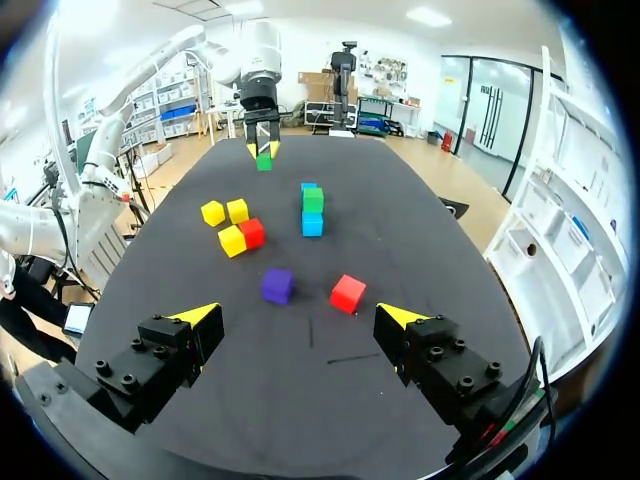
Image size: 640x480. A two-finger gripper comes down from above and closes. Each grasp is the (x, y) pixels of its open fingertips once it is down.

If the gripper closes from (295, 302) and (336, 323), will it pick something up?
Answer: No

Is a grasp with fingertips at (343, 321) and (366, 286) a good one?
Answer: Yes

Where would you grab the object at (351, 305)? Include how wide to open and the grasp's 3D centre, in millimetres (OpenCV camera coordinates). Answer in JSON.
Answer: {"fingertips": [[328, 288], [366, 308]], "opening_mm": 52, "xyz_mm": [47, 77, 238]}

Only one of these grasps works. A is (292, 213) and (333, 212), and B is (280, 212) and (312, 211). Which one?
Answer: A

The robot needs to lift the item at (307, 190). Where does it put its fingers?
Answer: [[297, 212], [329, 213]]

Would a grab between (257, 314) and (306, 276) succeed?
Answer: Yes

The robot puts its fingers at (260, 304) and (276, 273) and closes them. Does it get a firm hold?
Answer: Yes

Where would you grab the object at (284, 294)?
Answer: [[260, 285], [299, 296]]

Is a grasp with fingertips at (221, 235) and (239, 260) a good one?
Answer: Yes

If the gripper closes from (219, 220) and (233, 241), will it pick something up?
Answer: No

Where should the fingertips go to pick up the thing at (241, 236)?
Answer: [[216, 249], [268, 231]]

